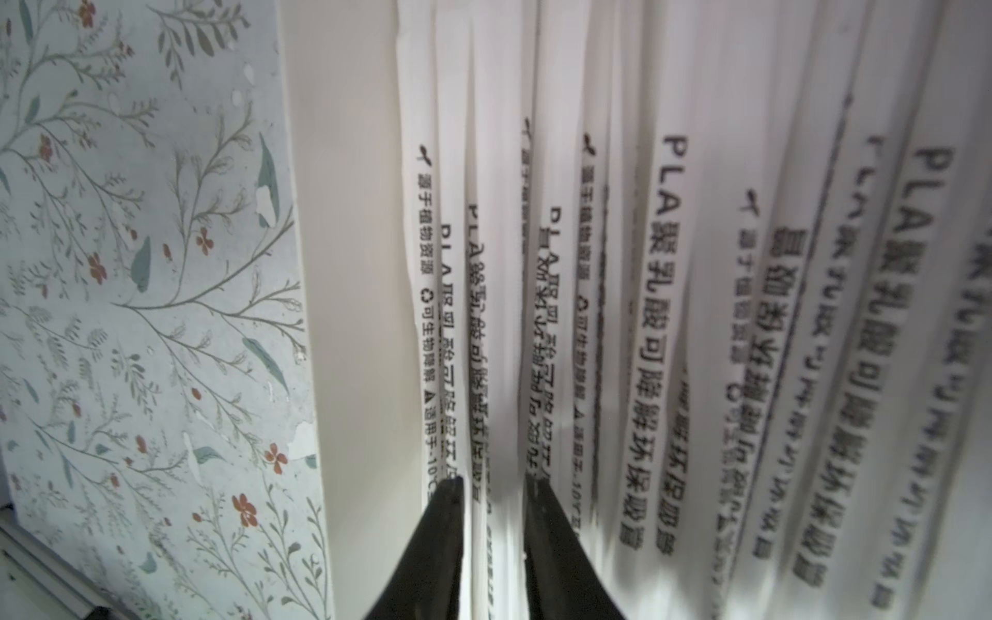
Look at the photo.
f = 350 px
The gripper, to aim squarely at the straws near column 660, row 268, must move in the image up.
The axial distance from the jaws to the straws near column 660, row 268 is 19 millimetres.
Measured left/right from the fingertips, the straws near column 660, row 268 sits 42 millimetres right.
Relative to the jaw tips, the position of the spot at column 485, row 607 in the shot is lower.
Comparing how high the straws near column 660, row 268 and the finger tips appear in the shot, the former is higher.
